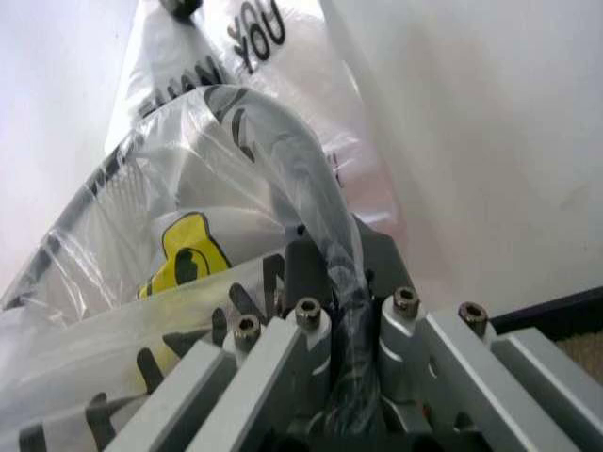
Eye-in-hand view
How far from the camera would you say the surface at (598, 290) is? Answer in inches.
I'd say 15.0 inches.

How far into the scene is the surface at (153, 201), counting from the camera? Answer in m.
Looks like 0.170 metres.

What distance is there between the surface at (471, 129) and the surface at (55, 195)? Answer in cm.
68.0 centimetres or so.

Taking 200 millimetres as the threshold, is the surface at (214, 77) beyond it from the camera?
yes

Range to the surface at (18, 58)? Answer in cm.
Approximately 46.9 centimetres.

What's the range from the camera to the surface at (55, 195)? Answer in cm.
It's 55.8 centimetres away.

